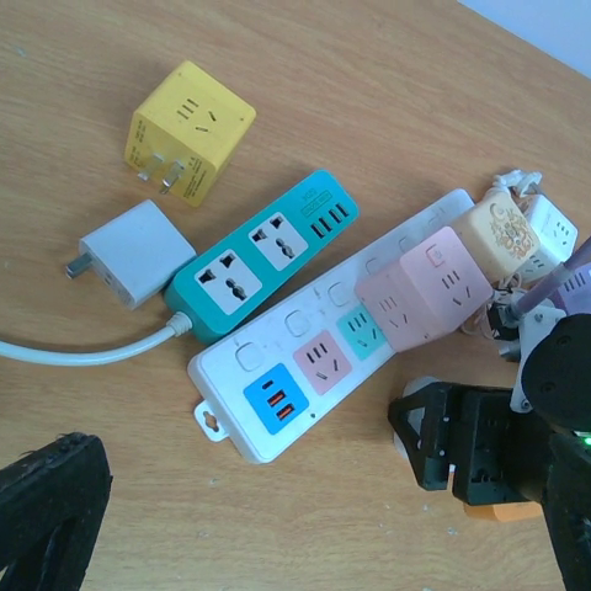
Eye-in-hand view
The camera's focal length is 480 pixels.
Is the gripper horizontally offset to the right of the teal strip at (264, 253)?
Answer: yep
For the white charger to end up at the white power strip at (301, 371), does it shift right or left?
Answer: right
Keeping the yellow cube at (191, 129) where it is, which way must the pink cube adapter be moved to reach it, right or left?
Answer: left
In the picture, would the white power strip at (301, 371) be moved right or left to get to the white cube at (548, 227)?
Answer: right
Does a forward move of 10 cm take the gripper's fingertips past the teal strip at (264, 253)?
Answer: nope
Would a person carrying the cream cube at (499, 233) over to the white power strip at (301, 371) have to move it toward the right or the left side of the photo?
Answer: left
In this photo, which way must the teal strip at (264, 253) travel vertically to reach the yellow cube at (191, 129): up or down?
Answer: up
